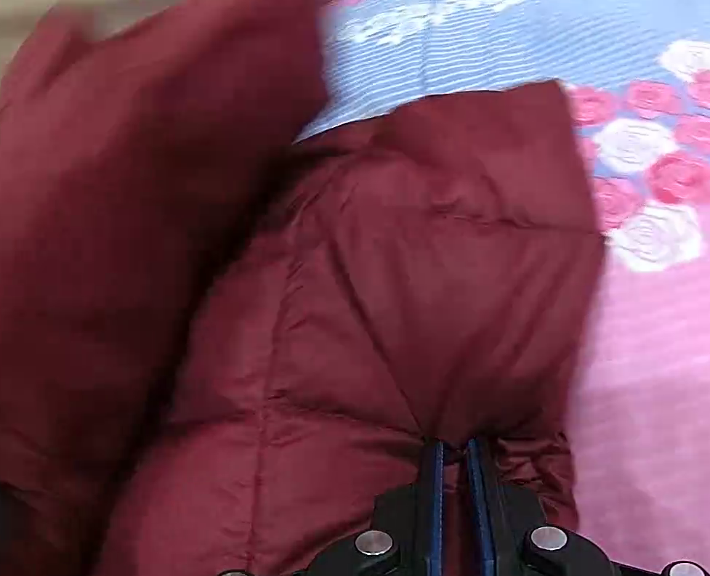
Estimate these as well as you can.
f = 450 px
Question: Which is closer: the point at (324,207), the point at (493,409)?
a. the point at (324,207)
b. the point at (493,409)
Answer: b

Question: Quick one: depth of the point at (421,30)?
a. 63.8 centimeters
b. 30.9 centimeters
Answer: b

Question: Is the point at (311,500) at a shallower depth than the point at (487,232)?
a. No
b. Yes
Answer: b

Question: Estimate the true distance between the point at (311,500) and the point at (324,207).
a. 9.9 centimeters
b. 5.0 centimeters
Answer: a

